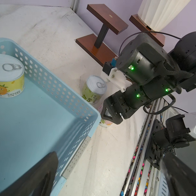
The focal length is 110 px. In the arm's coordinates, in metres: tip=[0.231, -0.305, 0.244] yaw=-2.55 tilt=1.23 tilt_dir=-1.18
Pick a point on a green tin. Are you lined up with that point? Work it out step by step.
Green tin: pixel (94, 89)
Spot straight below the gripper: (62, 182)
Gap right in the image ≈ 0.025 m
Gap up in the image ≈ 0.223 m
Image right, in the arm's axes = (cos(yaw), sin(yaw)) = (cos(-2.55), sin(-2.55)) = (-0.830, -0.558)
Image up, in the arm's axes = (-sin(yaw), cos(yaw)) = (0.558, -0.830)
Move = gap right × image right + gap up × image up = 0.025 × (-0.830, -0.558) + 0.223 × (0.558, -0.830) = (0.104, -0.199) m
Target = tip + move = (0.231, -0.305) + (0.104, -0.199) = (0.335, -0.504) m
Length of the move = √(0.104² + (-0.199)²) = 0.225 m
Lined up (within 0.02 m)? 0.225 ≥ 0.02, so no
